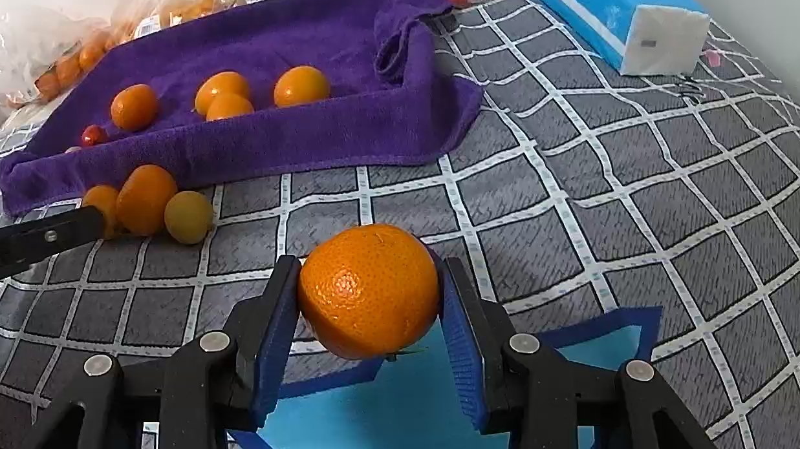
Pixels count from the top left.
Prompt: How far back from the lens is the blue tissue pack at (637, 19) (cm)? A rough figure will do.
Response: 19 centimetres.

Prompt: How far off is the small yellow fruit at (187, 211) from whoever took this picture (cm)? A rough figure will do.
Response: 18 centimetres.

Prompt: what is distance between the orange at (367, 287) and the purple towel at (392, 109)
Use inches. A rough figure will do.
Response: 4 inches.

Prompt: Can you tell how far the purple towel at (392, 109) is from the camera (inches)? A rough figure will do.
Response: 8 inches.

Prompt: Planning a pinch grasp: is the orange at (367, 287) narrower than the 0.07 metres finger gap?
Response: Yep.

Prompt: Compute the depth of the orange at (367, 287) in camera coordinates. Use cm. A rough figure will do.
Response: 10 centimetres.

